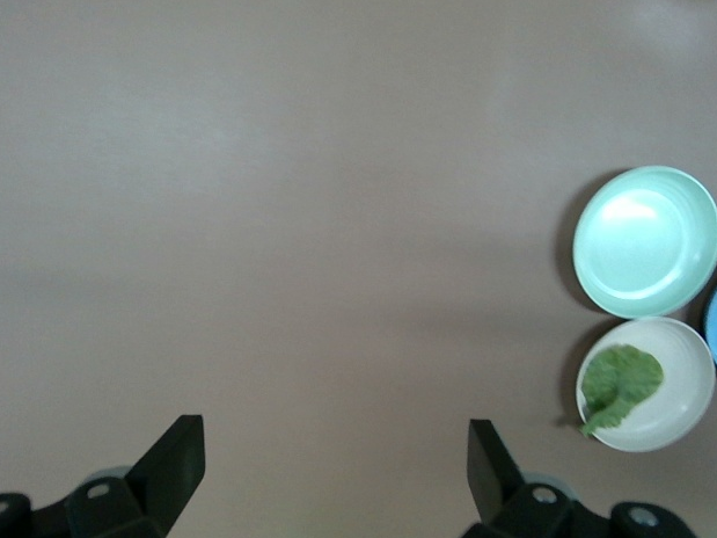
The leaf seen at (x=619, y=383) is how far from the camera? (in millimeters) 622 millimeters
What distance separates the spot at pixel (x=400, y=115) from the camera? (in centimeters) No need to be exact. 56 centimeters
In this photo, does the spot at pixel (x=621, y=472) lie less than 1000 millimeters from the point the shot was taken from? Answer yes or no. Yes
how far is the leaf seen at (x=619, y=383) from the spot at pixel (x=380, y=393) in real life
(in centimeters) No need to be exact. 34 centimeters
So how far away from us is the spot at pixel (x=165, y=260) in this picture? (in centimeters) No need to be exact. 57 centimeters
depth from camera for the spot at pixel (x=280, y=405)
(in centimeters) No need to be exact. 62 centimeters
